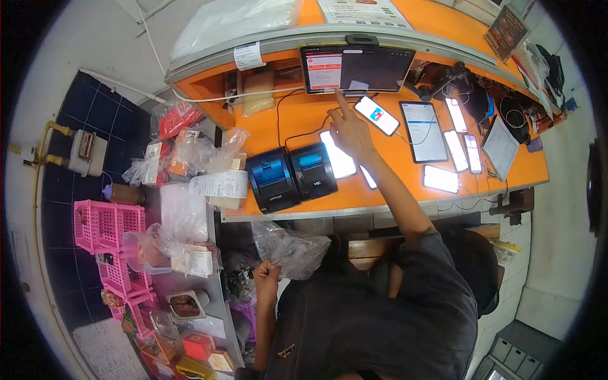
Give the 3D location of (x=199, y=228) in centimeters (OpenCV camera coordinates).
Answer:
(-36.1, 13.5, 58.7)

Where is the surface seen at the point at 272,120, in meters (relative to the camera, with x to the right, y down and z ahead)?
(-0.114, -0.239, 0.644)

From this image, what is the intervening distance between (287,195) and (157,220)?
0.666 metres

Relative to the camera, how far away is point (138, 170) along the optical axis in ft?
1.845

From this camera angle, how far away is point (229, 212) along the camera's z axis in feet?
2.006

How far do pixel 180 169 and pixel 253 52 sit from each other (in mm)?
482

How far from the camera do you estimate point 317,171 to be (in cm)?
54.0

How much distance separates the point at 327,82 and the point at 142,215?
0.910 metres

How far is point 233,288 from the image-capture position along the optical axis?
0.881m

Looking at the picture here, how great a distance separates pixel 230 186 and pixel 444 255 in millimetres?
540

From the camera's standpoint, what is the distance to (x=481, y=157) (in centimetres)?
55.8

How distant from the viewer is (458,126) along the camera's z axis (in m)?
0.590

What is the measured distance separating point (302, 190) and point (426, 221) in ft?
1.089

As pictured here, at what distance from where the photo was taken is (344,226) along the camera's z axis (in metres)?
1.377

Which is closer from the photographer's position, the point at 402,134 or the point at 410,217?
the point at 410,217

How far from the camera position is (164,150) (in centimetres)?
63.3

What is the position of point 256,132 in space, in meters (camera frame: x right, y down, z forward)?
(-0.167, -0.193, 0.640)

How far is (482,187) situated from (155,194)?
141.3 cm

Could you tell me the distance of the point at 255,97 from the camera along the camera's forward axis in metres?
0.640

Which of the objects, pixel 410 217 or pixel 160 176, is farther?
pixel 160 176
